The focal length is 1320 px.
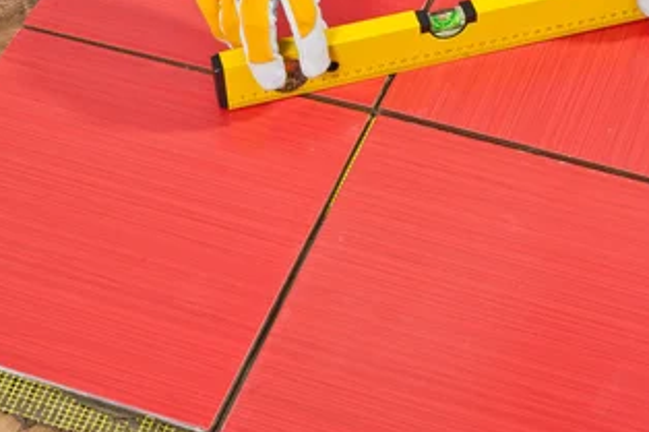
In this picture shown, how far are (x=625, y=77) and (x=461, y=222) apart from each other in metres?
0.44

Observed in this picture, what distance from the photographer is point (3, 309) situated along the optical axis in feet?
7.33

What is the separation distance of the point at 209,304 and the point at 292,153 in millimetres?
324

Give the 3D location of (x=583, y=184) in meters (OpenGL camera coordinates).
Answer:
(0.45, 0.05, -2.28)

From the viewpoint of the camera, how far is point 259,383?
2125 millimetres

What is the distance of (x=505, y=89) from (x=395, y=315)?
0.51m

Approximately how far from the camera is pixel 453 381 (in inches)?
82.8

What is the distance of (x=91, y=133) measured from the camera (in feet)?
7.94

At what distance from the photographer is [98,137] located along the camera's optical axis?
2.41 m

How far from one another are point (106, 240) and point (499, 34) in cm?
80

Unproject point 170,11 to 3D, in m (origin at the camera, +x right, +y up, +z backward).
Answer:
(-0.30, 0.40, -2.57)

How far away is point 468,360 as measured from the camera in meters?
2.12

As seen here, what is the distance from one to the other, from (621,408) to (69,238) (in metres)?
0.97

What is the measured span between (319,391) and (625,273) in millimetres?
545

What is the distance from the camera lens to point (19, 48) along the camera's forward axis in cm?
256

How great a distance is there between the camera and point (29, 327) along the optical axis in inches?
87.1

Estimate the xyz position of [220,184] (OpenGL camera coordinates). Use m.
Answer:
(-0.18, 0.05, -2.33)

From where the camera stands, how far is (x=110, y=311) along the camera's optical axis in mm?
2214
